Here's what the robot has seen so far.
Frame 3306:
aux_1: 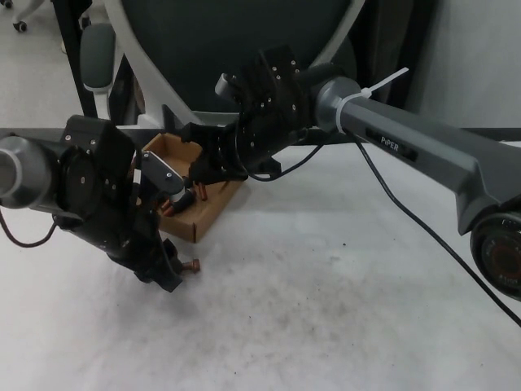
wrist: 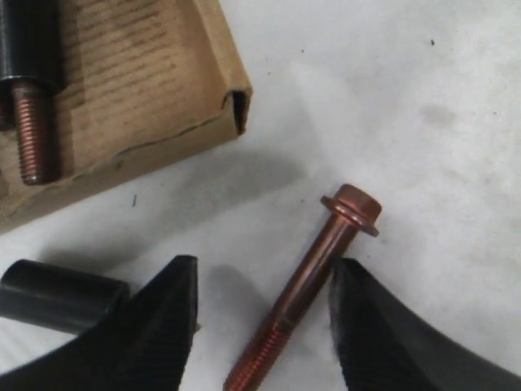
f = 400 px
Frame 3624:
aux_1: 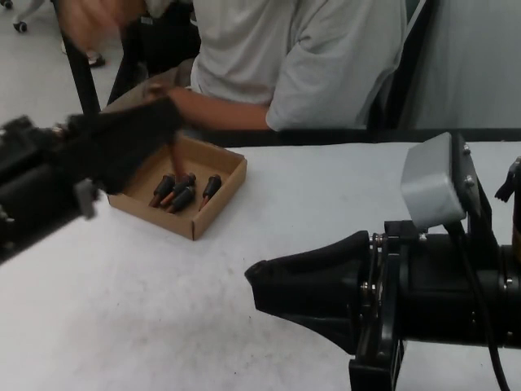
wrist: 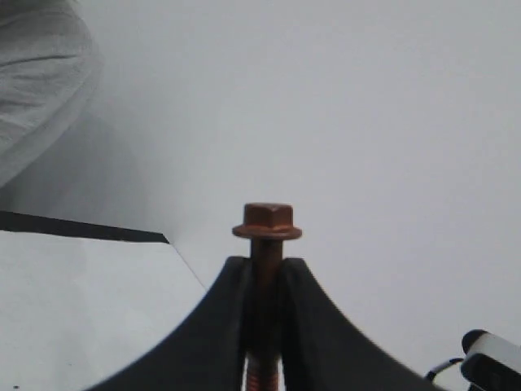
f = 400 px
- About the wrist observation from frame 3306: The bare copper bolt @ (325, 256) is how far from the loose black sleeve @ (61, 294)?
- approx 8.0 cm
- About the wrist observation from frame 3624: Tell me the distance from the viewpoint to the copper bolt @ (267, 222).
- Its depth is about 11.4 cm.
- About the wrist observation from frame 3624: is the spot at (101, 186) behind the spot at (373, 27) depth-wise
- yes
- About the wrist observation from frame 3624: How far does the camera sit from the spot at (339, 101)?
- Around 66.9 cm.
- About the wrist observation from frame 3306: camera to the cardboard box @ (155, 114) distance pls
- The cardboard box @ (155, 114) sits about 14.1 cm away.
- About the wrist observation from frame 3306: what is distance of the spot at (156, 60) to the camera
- It's roughly 14.4 cm from the lens.
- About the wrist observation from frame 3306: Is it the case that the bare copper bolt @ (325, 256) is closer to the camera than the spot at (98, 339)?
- no
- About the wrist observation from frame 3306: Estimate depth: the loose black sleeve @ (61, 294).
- 12.0 cm, roughly.
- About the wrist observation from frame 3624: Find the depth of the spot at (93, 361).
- I'd estimate 48.5 cm.
